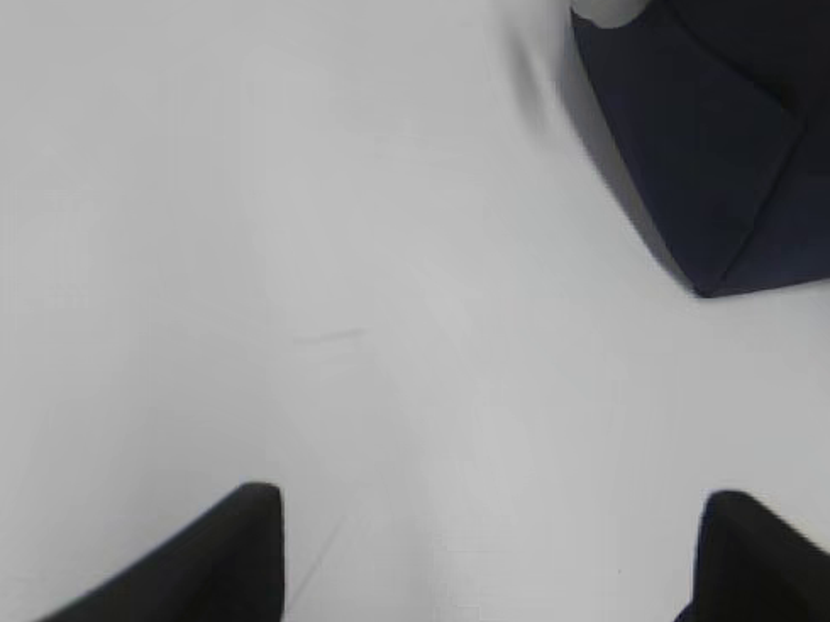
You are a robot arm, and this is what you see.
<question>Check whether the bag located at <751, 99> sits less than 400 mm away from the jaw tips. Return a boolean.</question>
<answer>true</answer>
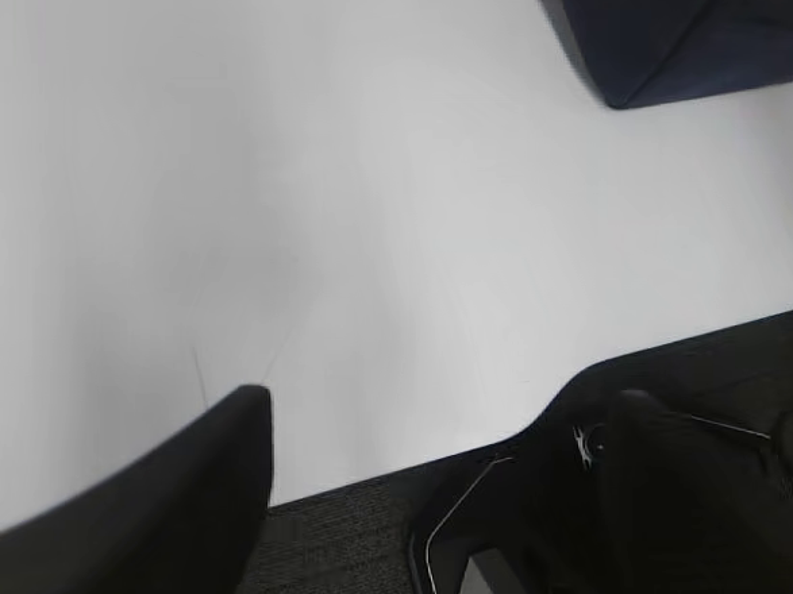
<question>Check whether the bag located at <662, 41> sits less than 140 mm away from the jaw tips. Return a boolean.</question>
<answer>false</answer>
